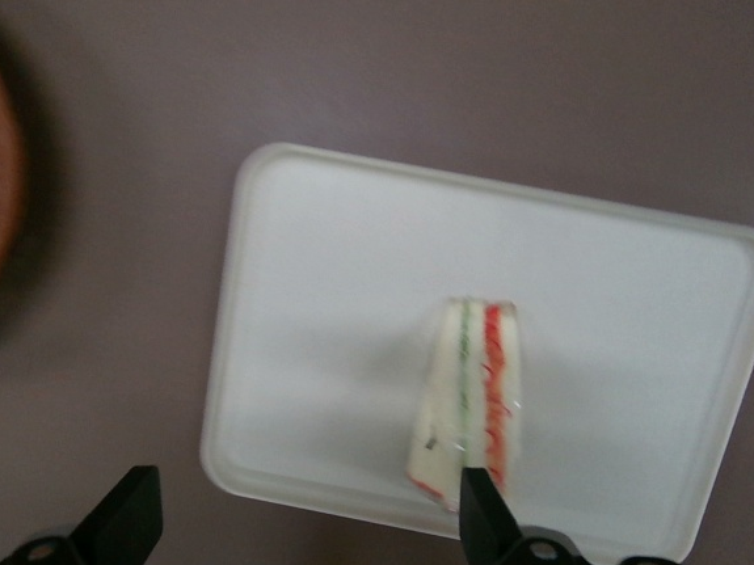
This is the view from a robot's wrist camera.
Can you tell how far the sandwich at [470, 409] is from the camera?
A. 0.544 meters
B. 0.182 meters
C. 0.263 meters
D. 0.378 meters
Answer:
D
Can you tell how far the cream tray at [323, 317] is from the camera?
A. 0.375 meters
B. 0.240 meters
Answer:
A
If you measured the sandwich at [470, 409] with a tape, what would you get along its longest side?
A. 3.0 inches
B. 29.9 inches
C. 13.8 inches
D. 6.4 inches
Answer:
D
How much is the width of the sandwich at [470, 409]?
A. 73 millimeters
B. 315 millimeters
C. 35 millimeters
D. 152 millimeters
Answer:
A
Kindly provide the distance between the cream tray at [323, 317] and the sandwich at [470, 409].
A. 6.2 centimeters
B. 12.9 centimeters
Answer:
B
